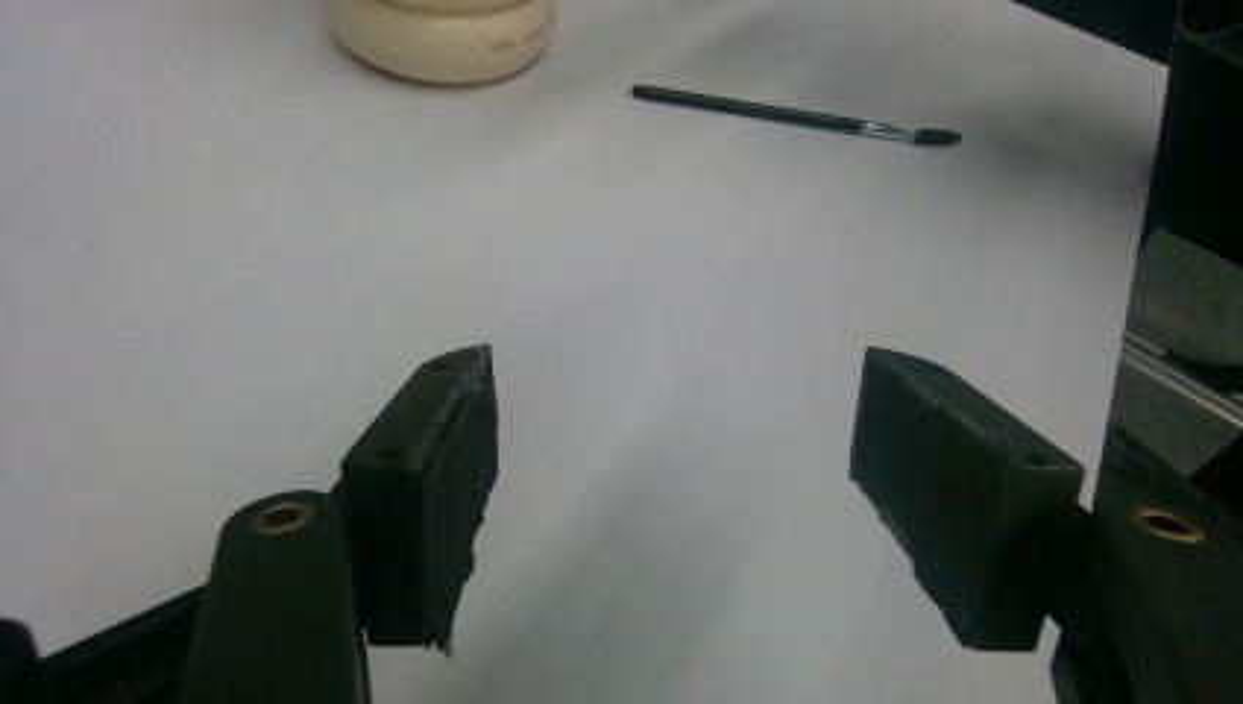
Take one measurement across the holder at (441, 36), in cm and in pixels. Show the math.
Physical size ≈ 9.0 cm
Edges: (338, 42), (549, 42)
Size in the image = 549 − 338 = 211 px
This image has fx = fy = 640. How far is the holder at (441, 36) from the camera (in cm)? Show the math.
Distance = focal length × physical size ÷ size in the image = 640 × 9.0 ÷ 211 = 27.3 cm
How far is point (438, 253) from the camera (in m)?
0.22
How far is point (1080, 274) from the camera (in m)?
0.28
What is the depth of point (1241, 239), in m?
0.91
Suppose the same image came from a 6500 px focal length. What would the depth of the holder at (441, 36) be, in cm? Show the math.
Distance = focal length × physical size ÷ size in the image = 6500 × 9.0 ÷ 211 = 277.3 cm
